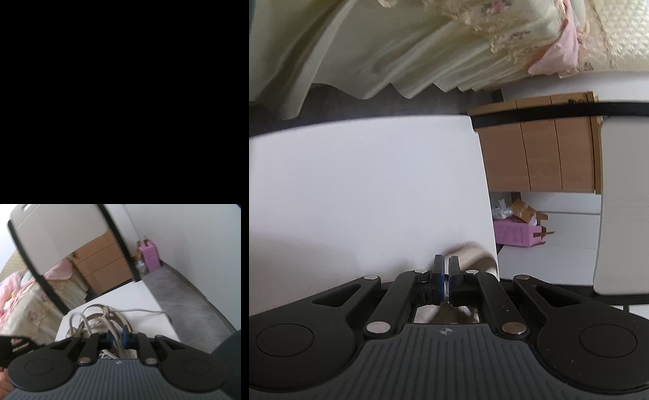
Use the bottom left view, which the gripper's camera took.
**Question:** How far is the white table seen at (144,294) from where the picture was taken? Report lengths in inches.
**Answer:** 12.7

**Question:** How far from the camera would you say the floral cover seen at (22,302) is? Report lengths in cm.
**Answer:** 42.2

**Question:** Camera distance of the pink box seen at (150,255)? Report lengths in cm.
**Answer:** 96.1

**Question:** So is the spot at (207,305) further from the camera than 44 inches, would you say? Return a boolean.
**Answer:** false

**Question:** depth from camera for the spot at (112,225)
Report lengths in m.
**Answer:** 0.251

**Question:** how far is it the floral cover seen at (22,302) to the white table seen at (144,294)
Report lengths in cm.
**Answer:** 57.7

